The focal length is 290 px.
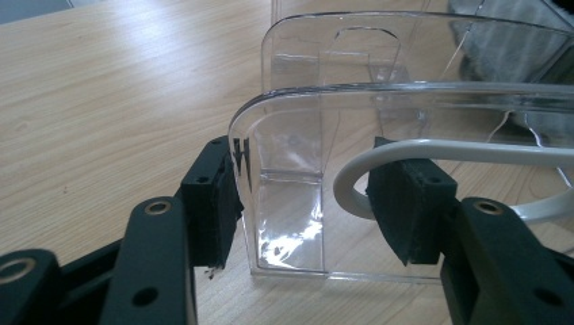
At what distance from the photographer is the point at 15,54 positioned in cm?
31.2

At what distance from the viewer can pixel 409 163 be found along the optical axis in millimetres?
87

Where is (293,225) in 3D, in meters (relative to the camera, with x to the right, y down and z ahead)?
(0.004, 0.043, 0.204)

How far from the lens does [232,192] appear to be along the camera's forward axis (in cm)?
9.1

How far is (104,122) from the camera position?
0.258 m

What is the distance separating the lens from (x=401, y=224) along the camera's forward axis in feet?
0.284

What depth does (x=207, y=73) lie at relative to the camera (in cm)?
30.3

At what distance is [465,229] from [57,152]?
28.4 centimetres

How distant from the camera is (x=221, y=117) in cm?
26.6

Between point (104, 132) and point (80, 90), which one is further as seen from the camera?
point (80, 90)

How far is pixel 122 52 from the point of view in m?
0.322

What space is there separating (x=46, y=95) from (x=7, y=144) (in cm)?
6.0

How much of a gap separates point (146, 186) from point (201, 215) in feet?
0.533

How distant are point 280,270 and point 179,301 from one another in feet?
0.470

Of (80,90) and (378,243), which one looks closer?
(378,243)

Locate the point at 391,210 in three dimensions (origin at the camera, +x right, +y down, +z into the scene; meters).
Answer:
(0.033, 0.015, 0.093)

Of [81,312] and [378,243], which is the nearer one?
[81,312]

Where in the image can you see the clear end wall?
[291,155]
